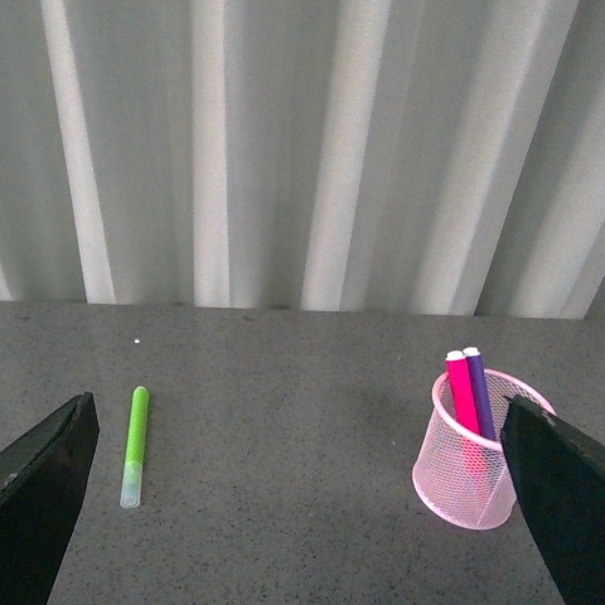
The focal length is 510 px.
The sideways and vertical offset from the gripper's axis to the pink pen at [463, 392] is 15.3 cm to the right and 17.4 cm down.
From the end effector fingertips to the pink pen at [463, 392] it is 31.8 cm.
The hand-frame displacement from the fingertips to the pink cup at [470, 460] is 15.2 cm to the right, 20.7 cm down and 18.2 cm forward.
